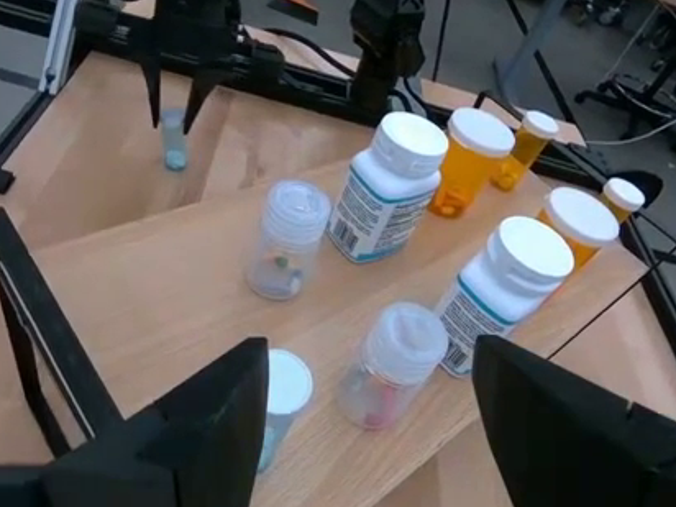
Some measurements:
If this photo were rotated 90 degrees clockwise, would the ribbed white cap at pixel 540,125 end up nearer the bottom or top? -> Bottom
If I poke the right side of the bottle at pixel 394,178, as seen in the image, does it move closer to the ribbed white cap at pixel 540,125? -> No
